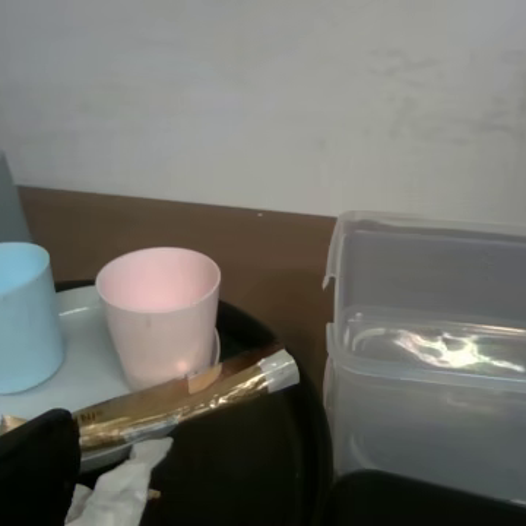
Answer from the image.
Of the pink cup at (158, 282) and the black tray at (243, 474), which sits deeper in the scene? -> pink cup
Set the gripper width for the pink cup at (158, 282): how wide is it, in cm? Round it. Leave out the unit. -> 7
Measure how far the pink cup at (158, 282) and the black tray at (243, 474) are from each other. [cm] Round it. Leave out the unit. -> 14
